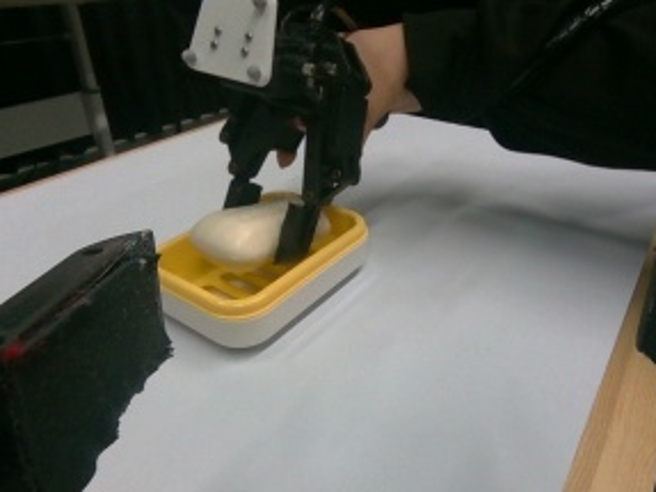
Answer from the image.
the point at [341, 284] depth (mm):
337
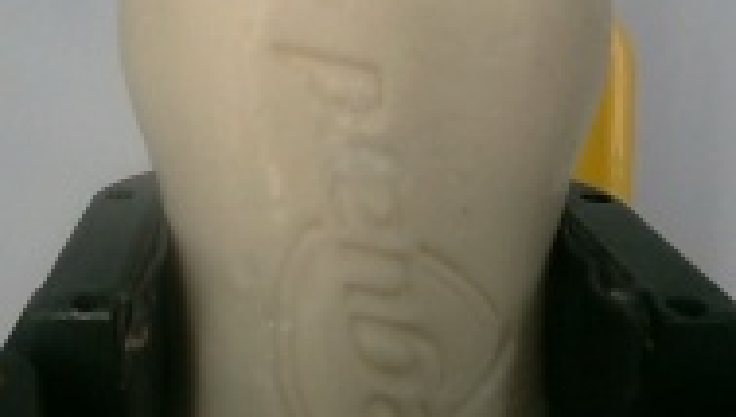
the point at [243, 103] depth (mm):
68
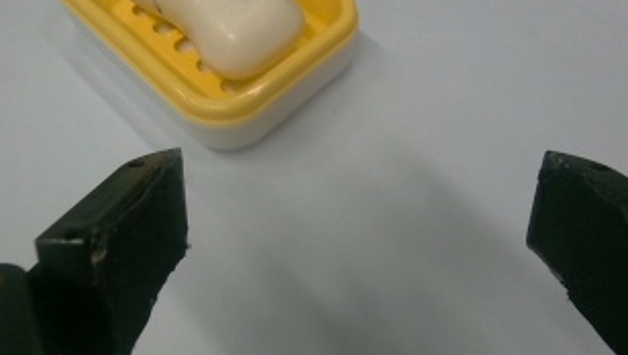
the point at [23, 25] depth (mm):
229
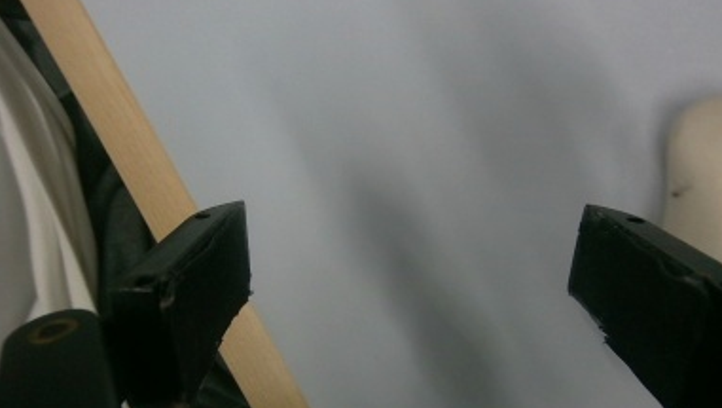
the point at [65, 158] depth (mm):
224
